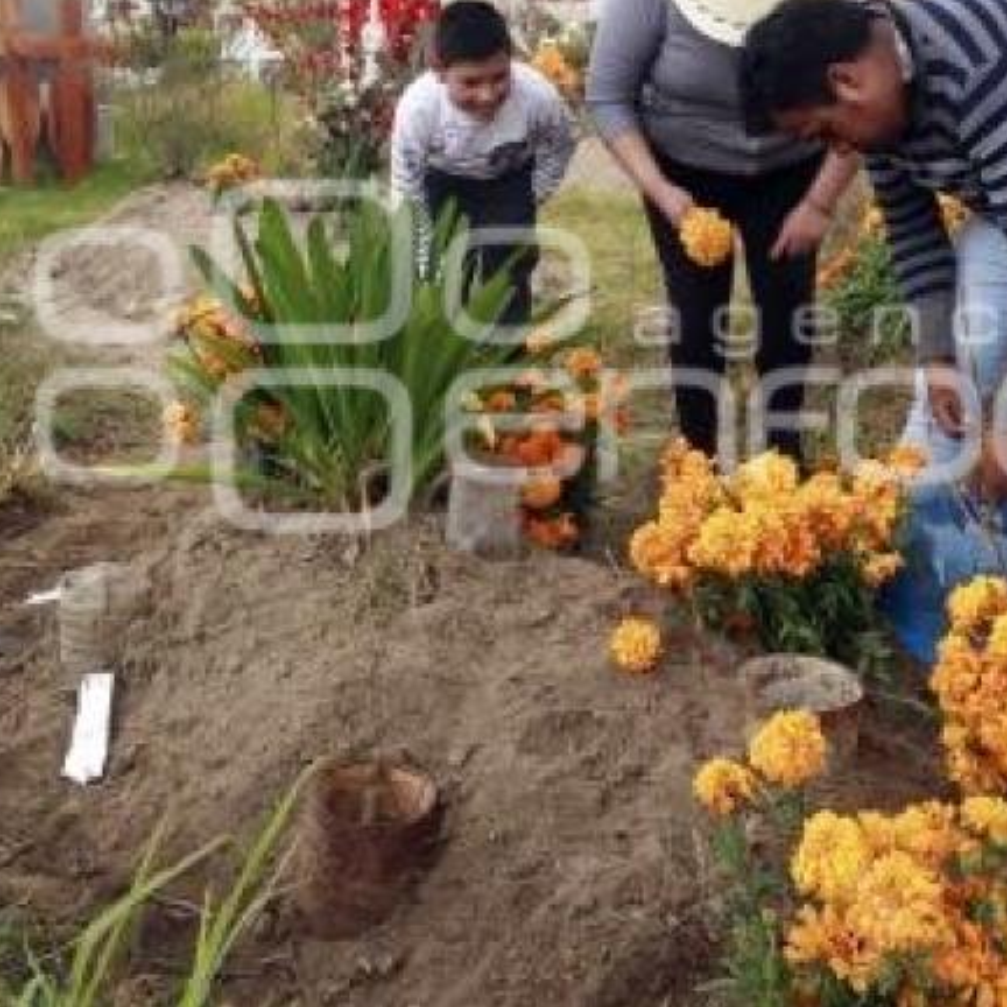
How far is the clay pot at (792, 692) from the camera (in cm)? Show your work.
Edges: (736, 680), (858, 712)
True span ≈ 22.3 cm
Span in pixels = √((858 - 736)² + (712 - 680)²) = 126 px
Focal length ≈ 1530 px
Distance from the camera = focal length · true span / span in pixels = 1530 · 22.3 / 126 = 270.8 cm
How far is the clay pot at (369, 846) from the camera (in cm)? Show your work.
Edges: (358, 754), (358, 933)
True span ≈ 28.2 cm
Span in pixels = 933 - 754 = 179 px
Distance from the camera = focal length · true span / span in pixels = 1530 · 28.2 / 179 = 241.0 cm
